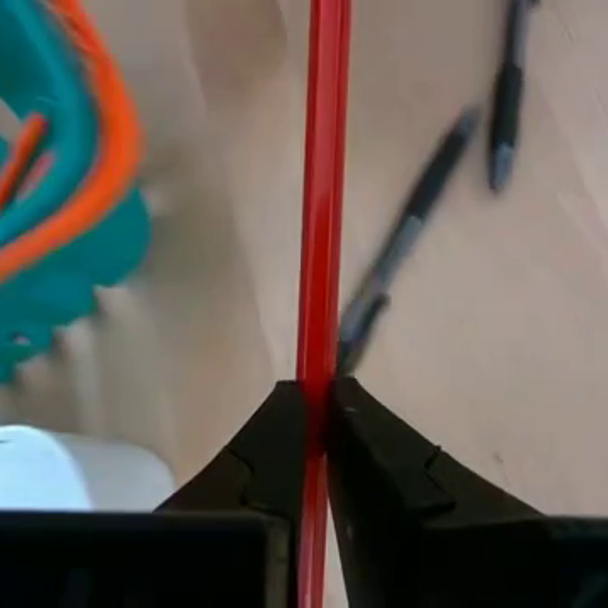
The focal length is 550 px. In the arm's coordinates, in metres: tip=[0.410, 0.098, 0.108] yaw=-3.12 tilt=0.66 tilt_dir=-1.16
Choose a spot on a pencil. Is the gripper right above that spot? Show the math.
Pencil: at (321, 220)
Where the gripper would land: (374, 428)
Error right in the image ≈ 0.006 m, ignoring height (the point only appears left of the landing spot because of the viewpoint)
Error up in the image ≈ 0.031 m
Image right, in the arm's axes = (cos(yaw), sin(yaw)) = (cos(-3.12), sin(-3.12)) = (-1.000, -0.022)
Image up, in the arm's axes = (-sin(yaw), cos(yaw)) = (0.022, -1.000)
Move = error right * image right + error up * image up = 0.006 * (-1.000, -0.022) + 0.031 * (0.022, -1.000) = (-0.005, -0.031) m
New position = tip + move = (0.410, 0.098) + (-0.005, -0.031) = (0.405, 0.067) m
Distance to move = sqrt((-0.005)^2 + (-0.031)^2) = 0.031 m
Lined up (within 0.02 m)? 0.031 >= 0.02, so no
